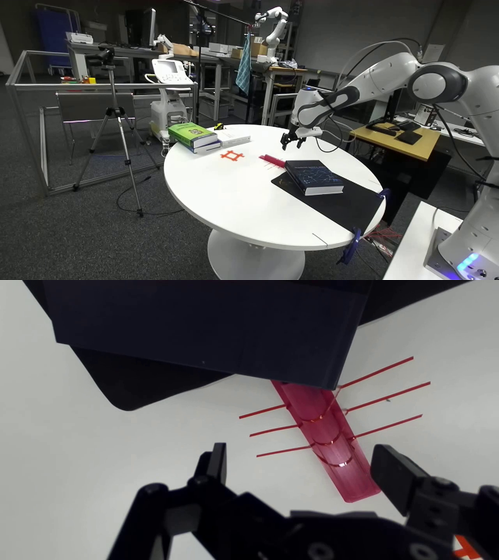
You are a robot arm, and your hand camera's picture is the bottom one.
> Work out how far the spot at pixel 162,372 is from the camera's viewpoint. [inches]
10.0 in
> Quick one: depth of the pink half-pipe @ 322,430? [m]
0.247 m
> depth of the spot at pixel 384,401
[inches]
10.1 in
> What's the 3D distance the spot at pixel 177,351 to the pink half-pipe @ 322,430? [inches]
5.7 in
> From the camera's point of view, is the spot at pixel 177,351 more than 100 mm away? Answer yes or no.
yes
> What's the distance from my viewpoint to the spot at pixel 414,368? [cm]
23.8 cm
